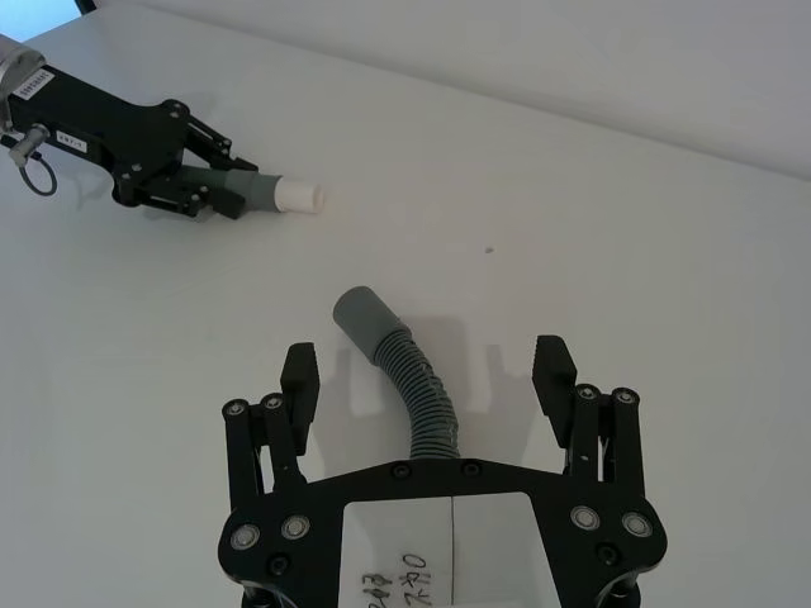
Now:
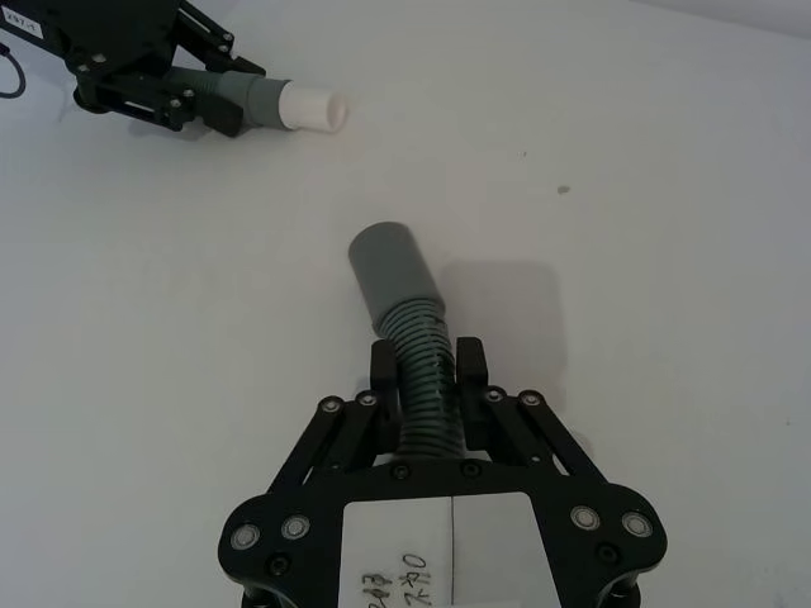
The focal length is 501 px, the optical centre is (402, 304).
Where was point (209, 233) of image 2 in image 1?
[225, 296]
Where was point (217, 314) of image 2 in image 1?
[239, 358]
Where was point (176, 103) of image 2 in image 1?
[196, 197]
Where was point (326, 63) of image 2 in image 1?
[302, 159]
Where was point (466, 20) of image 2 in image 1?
[407, 127]
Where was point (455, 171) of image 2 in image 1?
[410, 242]
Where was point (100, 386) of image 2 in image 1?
[150, 420]
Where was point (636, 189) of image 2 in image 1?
[535, 251]
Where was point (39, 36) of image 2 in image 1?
[84, 150]
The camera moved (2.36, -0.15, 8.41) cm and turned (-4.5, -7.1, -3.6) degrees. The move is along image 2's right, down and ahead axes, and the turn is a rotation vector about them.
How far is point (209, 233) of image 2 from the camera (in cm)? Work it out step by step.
Match in image 1: (225, 296)
Lens distortion: small
With the camera's turn undone = (225, 296) rotated by (4.5, 7.1, 3.6) degrees = (294, 249)
Shift in x = 294 - 209 = 85 px
Pixels from centre = 294 - 402 = -108 px
Depth = (focal length * move right - pixels from centre * move ahead) / shift = (501 * 2.36 - (-108) * 8.41) / 85 = (1182.36 - (-908.28)) / 85 = 2090.64 / 85 = 24.6 cm
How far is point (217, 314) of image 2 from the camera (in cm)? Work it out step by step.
Match in image 1: (239, 358)
Lens distortion: small
With the camera's turn undone = (239, 358) rotated by (4.5, 7.1, 3.6) degrees = (304, 309)
Shift in x = 304 - 217 = 87 px
Pixels from centre = 304 - 402 = -98 px
Depth = (focal length * move right - pixels from centre * move ahead) / shift = (501 * 2.36 - (-98) * 8.41) / 87 = (1182.36 - (-824.18)) / 87 = 2006.54 / 87 = 23.1 cm
